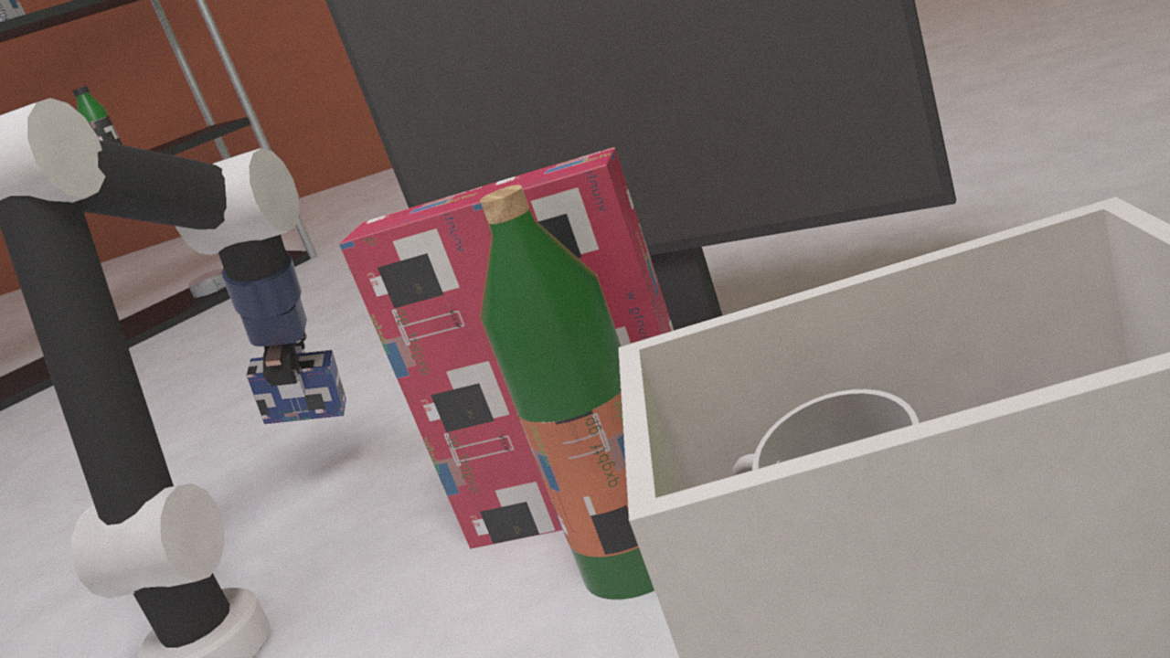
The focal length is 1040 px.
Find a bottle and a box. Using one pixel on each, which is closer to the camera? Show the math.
Bottle: at (564, 388), depth: about 71.6 cm
Box: at (315, 385), depth: about 110.6 cm
Compare the depths: 71.6 < 110.6
Answer: bottle
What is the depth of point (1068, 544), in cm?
45.1
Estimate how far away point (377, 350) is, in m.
1.545
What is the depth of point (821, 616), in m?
0.466
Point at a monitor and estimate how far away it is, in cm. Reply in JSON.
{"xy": [671, 108], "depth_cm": 100.4}
